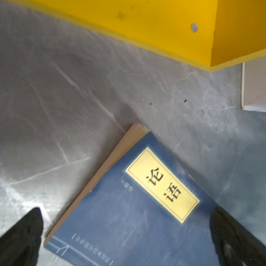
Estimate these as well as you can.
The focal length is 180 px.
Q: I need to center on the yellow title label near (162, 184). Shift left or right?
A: I'm going with right.
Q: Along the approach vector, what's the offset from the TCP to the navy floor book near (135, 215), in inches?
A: 2.2 inches in the pointing direction.
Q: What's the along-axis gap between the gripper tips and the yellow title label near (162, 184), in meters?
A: Approx. 0.075 meters.
